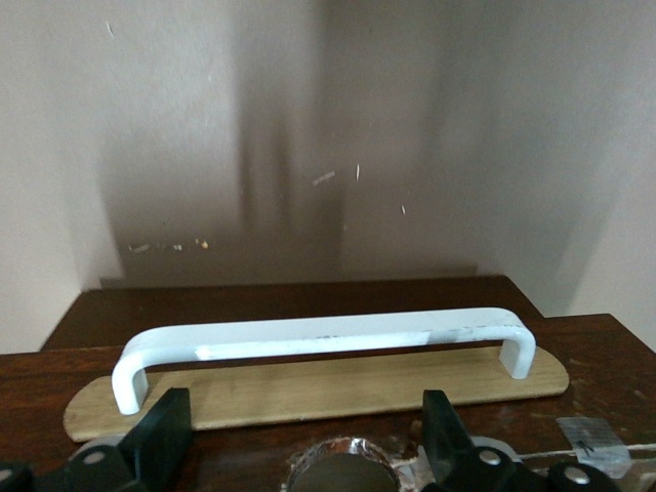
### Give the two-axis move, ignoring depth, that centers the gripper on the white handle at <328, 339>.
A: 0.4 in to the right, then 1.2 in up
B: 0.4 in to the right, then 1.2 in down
A

